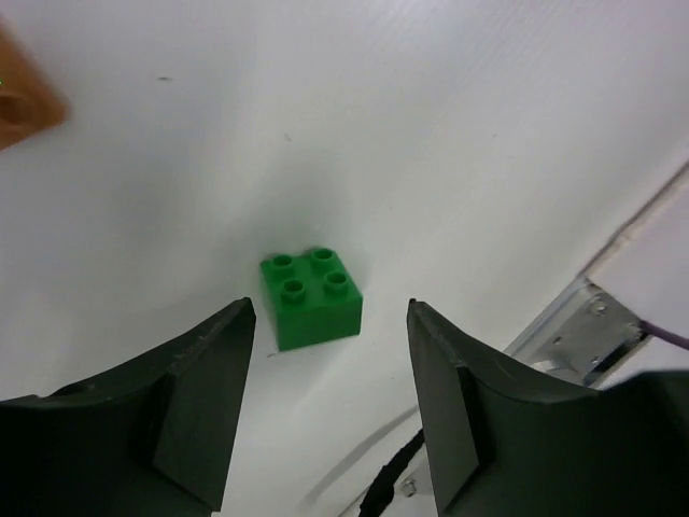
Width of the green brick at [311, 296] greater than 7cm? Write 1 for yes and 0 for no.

0

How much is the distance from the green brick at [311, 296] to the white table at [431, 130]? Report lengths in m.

approximately 0.074m

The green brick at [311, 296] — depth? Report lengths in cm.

approximately 14.9cm

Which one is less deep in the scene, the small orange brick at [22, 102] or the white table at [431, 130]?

the small orange brick

